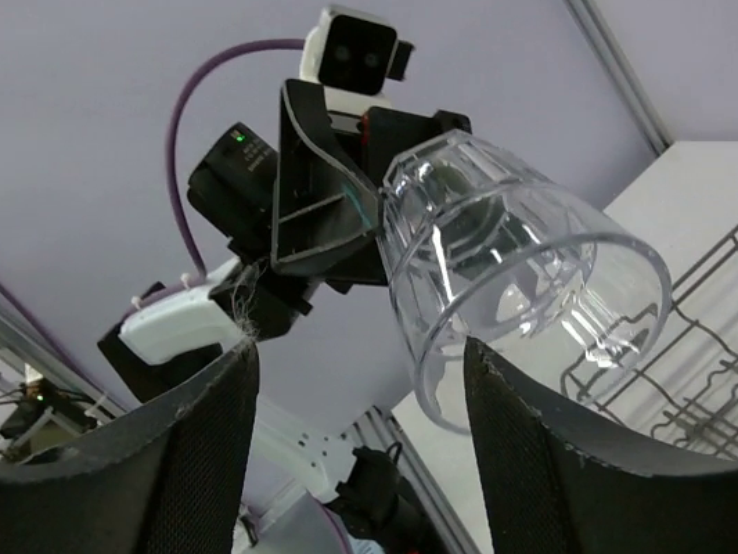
How far is the surface at 639,24 from me, looking through this camera in centimetres?
84.7

How far is the surface at 640,43 from me, looking through this camera in centimetres?
87.8

How far is the surface at 735,63 from me, looking through this camera in centimetres?
75.7

